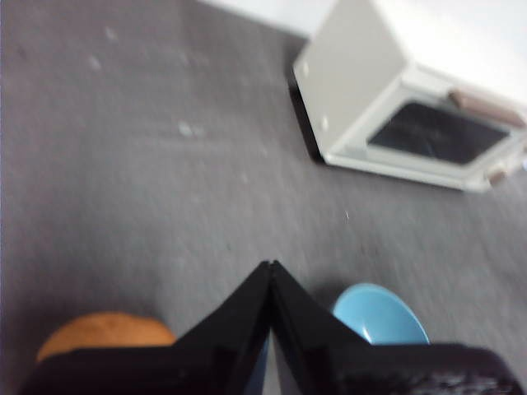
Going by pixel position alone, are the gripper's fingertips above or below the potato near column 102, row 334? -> Above.
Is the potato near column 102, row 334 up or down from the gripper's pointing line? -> Down.
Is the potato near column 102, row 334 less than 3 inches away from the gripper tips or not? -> No.
